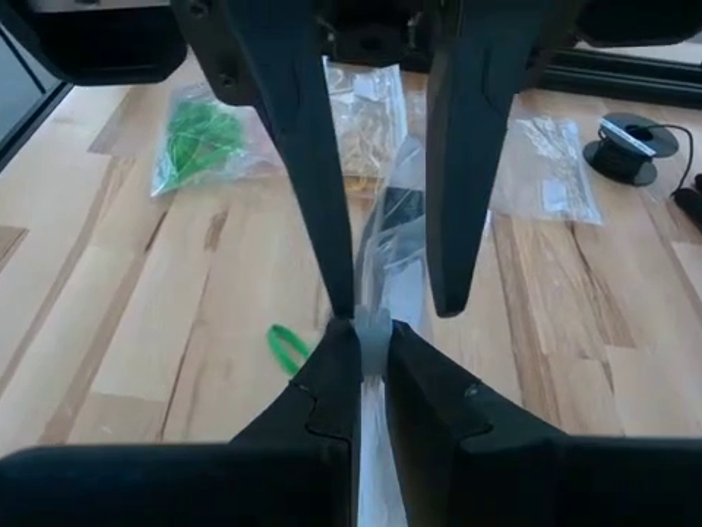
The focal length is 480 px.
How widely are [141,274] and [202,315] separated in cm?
5.4

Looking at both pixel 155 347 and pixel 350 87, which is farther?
pixel 350 87

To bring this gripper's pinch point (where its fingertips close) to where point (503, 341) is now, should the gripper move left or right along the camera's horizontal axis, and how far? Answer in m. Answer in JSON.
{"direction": "right", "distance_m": 0.093}

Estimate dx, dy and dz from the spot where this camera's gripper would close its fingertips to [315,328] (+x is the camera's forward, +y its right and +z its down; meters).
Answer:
(0.190, -0.028, 0.023)

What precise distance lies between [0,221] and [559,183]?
445 millimetres

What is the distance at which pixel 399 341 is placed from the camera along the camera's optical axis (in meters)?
0.094

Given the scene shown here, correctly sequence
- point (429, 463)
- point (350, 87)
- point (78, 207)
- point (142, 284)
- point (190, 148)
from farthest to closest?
point (350, 87), point (190, 148), point (78, 207), point (142, 284), point (429, 463)

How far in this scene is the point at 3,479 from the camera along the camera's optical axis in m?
0.034

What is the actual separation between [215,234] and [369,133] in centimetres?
15.8

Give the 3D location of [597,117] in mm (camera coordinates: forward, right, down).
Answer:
(510, 259, -153)

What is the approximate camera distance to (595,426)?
0.920 ft

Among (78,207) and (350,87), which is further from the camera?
(350,87)

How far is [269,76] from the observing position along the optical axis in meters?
0.096

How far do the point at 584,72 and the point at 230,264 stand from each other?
46.0 cm

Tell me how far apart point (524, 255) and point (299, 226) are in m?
0.171

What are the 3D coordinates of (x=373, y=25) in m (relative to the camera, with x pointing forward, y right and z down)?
(0.128, 0.006, -0.064)

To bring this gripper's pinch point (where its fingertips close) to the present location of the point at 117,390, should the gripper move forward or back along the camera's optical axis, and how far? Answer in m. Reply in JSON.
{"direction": "forward", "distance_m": 0.147}

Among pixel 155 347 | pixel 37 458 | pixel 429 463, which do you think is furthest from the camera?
pixel 155 347

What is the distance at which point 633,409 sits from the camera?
0.291 meters

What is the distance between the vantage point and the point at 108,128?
405 millimetres

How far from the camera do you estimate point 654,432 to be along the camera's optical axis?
283 millimetres

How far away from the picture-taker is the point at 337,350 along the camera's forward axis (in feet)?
0.288

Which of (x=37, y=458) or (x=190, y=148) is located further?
(x=190, y=148)

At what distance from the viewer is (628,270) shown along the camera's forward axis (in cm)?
36.8

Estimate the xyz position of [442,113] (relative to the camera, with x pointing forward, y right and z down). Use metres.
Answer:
(0.103, 0.019, -0.032)

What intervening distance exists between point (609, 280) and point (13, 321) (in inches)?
15.88

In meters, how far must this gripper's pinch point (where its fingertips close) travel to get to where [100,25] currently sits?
0.110
